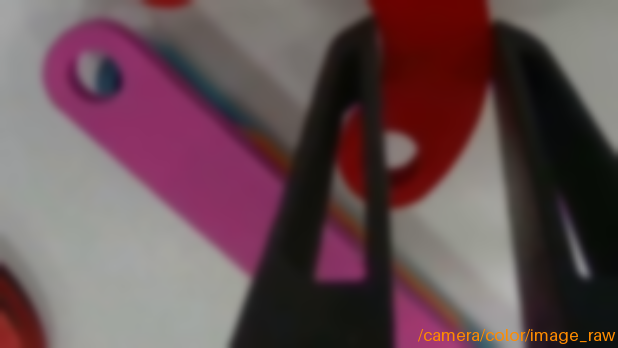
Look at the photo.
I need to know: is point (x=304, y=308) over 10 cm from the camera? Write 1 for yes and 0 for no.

0

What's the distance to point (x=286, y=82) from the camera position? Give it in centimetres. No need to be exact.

~14 cm

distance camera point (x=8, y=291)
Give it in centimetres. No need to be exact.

~17 cm

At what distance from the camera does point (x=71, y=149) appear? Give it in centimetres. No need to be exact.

~15 cm

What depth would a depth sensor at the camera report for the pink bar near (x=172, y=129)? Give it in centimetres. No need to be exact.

~13 cm

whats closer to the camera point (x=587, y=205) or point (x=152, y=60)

point (x=587, y=205)

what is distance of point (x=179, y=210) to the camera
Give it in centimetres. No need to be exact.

~14 cm

